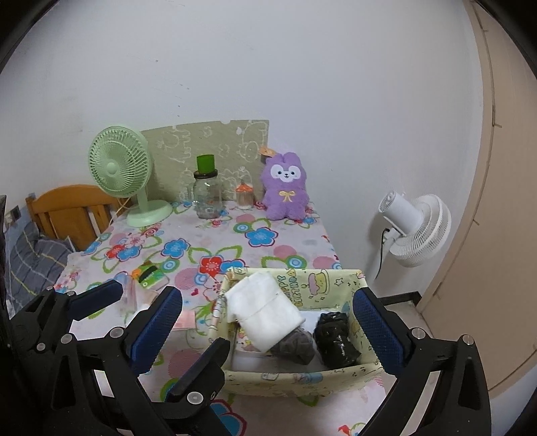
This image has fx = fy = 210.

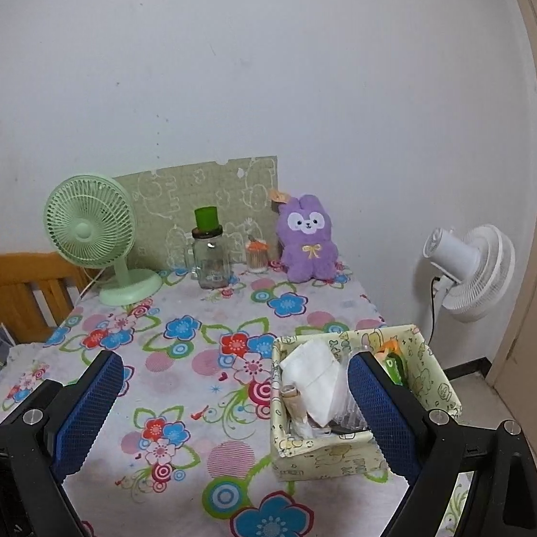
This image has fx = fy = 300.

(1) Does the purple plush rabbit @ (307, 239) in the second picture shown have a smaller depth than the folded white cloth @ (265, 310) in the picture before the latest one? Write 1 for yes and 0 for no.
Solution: 0
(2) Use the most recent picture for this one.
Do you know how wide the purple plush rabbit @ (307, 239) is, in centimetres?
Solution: 11.9
